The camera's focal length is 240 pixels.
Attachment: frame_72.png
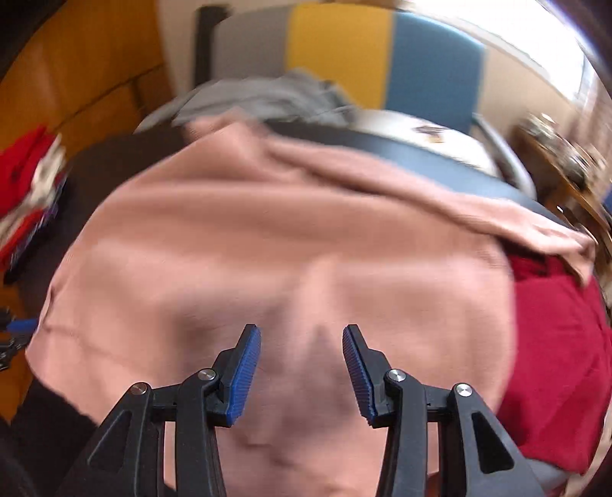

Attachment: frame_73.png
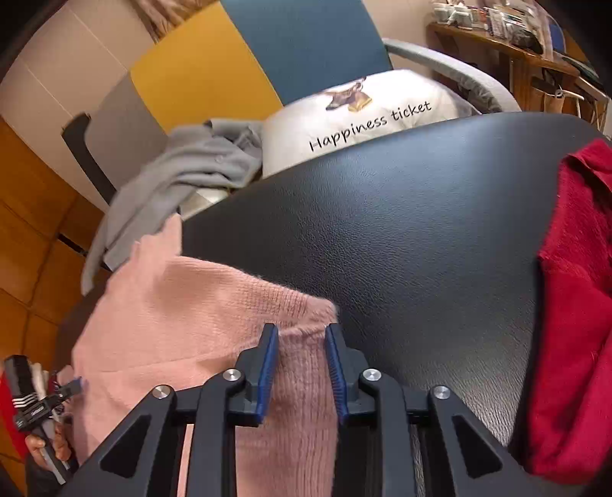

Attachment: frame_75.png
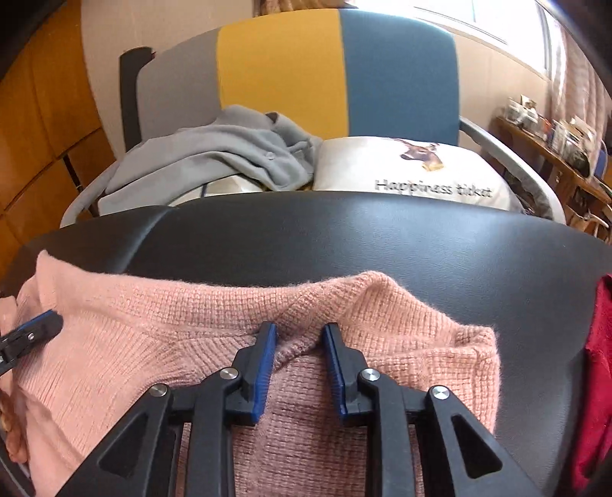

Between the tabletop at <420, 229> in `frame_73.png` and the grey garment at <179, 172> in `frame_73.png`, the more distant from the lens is the grey garment.
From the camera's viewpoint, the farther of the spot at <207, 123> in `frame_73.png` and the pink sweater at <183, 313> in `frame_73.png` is the spot at <207, 123> in `frame_73.png`.
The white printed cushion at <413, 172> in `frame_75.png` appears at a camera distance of 41 cm.
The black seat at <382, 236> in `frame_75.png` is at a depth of 19 cm.
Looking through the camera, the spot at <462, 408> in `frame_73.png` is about 5 cm away.
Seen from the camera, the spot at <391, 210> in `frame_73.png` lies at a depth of 17 cm.
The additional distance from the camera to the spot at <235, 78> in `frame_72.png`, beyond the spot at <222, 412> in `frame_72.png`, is 65 cm.
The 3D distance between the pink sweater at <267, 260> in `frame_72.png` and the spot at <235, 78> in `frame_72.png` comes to 97 cm.
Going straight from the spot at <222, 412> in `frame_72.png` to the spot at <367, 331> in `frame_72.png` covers 11 cm.
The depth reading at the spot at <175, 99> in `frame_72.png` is 65 cm.
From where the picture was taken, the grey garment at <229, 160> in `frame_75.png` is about 47 cm away.
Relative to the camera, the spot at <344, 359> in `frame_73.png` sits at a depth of 9 cm.
